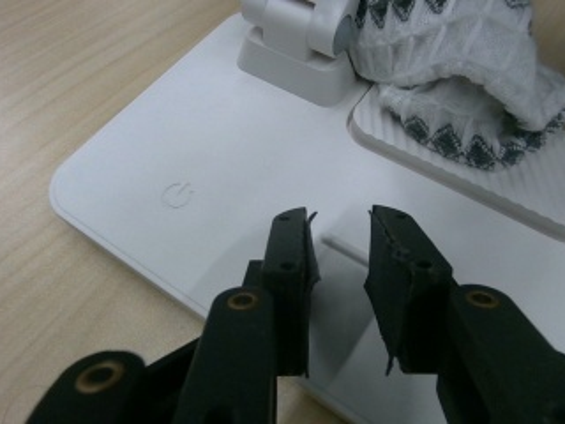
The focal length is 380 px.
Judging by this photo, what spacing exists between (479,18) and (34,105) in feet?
0.580

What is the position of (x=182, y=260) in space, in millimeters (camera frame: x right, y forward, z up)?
(-30, 117, -15)

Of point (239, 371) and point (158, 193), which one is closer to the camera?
point (239, 371)

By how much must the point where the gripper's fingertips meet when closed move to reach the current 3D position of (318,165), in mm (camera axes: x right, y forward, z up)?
(-6, 19, 22)

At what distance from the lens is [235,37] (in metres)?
0.162

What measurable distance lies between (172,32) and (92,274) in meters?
0.131

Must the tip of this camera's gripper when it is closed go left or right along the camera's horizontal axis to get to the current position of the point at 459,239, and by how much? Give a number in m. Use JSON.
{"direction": "right", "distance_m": 0.036}

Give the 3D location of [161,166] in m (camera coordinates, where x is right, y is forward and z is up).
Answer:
(-0.041, 0.134, 0.015)

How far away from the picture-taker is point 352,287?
4.28 inches

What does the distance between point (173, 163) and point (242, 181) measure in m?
0.025

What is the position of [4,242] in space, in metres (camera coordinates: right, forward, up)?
(-0.095, 0.137, -0.011)

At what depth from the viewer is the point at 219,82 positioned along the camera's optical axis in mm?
151

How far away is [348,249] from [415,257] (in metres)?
0.045

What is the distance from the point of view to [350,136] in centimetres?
13.4

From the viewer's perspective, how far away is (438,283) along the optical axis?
6.6cm

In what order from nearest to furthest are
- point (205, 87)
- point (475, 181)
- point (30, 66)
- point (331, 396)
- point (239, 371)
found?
point (239, 371), point (331, 396), point (475, 181), point (205, 87), point (30, 66)

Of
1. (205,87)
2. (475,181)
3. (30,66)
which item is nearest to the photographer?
(475,181)

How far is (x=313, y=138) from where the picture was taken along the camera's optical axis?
0.136m

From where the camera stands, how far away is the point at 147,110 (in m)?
0.146

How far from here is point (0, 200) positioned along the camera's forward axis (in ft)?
0.479

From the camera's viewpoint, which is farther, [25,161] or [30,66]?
[30,66]

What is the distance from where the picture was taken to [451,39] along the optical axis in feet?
0.368

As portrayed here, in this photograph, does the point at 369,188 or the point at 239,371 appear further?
the point at 369,188

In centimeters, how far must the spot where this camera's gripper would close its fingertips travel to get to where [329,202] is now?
1.5

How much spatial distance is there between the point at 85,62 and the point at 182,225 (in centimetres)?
11.6

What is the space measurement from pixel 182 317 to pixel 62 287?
0.135 feet

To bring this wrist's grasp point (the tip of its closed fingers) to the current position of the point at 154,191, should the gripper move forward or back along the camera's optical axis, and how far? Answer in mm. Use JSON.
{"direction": "forward", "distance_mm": 18}
